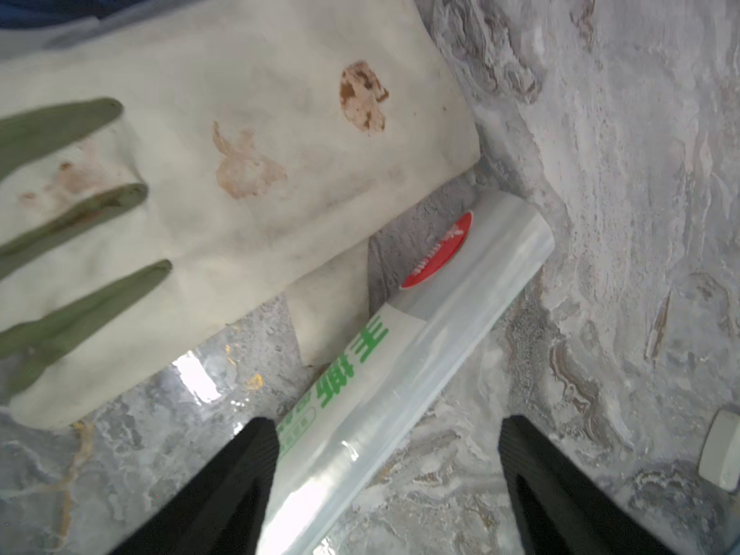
the off-white glove at (240, 144) target offset from fingertips (inches; use signs: + is left and down and forward): (3.0, -2.6, 4.1)
